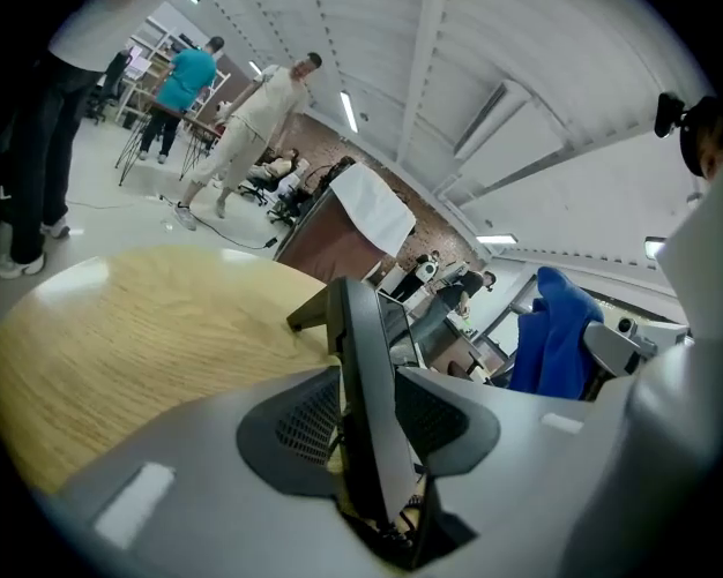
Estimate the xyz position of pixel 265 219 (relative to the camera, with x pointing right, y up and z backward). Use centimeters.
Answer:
(-156.2, 111.6, -250.5)

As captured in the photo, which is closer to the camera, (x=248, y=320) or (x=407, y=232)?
(x=248, y=320)

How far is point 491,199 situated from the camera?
2483 mm

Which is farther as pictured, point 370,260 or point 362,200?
point 370,260

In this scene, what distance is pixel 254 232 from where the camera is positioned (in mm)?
1966

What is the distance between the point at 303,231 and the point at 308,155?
4451 mm

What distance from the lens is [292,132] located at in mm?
3565

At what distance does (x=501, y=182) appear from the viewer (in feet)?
6.292

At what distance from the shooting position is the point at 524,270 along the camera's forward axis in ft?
8.909

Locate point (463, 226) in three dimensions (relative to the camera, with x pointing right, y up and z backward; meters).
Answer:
(2.575, 1.574, -3.867)

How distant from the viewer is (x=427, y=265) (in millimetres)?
3284

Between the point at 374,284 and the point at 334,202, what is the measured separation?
11.830 ft

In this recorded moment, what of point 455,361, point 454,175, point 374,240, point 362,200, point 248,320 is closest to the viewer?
point 248,320

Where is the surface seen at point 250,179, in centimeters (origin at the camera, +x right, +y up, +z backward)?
(-210.3, 205.2, -262.8)

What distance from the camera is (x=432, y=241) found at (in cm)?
407.1

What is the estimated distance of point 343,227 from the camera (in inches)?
29.96

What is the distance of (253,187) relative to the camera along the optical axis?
2.763m

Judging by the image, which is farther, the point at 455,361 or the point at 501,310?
the point at 501,310

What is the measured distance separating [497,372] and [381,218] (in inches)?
119.63

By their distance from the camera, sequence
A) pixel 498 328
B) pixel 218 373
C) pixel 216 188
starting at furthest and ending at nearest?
1. pixel 498 328
2. pixel 216 188
3. pixel 218 373

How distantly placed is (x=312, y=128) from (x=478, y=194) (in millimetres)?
4414

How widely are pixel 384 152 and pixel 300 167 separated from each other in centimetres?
211.0

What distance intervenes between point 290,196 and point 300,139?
2.707 m
